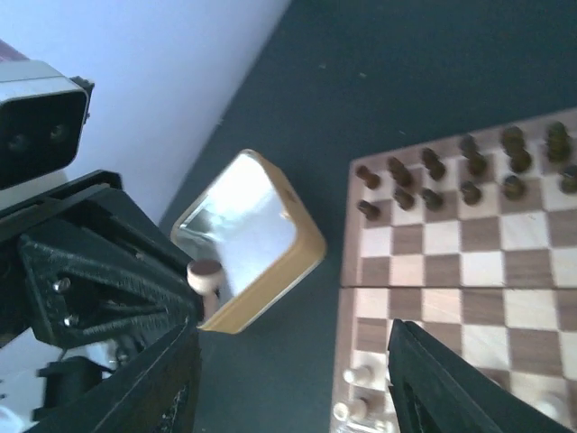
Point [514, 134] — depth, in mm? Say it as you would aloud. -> Two hundred fifty-two millimetres
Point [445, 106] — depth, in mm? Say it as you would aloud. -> Three hundred seventy-nine millimetres
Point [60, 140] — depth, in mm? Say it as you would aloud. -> One hundred fifty-eight millimetres
